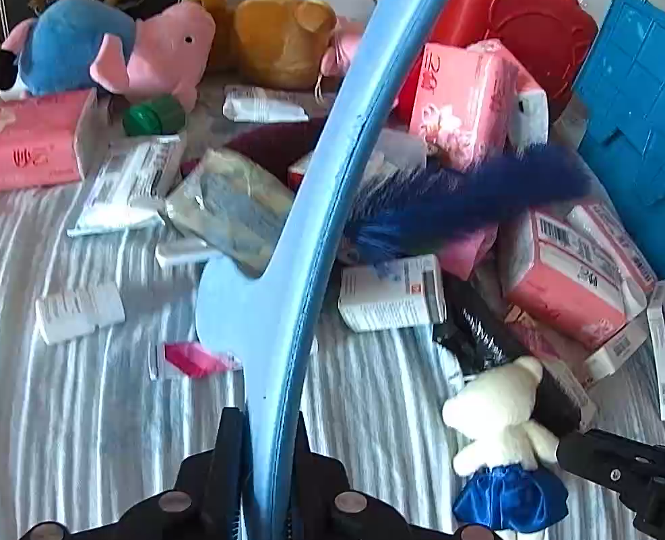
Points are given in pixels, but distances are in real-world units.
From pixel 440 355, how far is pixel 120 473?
0.206 metres

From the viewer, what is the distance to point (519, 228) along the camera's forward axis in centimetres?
32.0

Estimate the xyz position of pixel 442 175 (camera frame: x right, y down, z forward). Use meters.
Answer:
(0.078, -0.066, 0.279)

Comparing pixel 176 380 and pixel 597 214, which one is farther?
pixel 597 214

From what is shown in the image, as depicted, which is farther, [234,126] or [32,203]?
[234,126]

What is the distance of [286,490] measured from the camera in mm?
82

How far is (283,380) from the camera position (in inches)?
3.21

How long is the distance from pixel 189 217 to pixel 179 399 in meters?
0.098

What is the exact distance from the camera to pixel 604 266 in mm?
307

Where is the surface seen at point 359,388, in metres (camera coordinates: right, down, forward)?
(0.017, 0.069, 0.237)

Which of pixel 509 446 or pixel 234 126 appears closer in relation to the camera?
pixel 509 446

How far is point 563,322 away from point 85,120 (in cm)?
42.2

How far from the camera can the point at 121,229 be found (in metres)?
0.261

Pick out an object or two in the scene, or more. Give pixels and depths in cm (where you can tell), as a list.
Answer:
- red case (515, 8): 39.2 cm
- light blue boomerang (313, 210)
- bear (500, 419): 20.8 cm

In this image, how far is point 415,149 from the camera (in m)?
0.325

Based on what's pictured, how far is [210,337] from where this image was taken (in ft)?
0.706

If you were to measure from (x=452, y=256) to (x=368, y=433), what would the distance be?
13.5 centimetres

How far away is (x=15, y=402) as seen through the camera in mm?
173
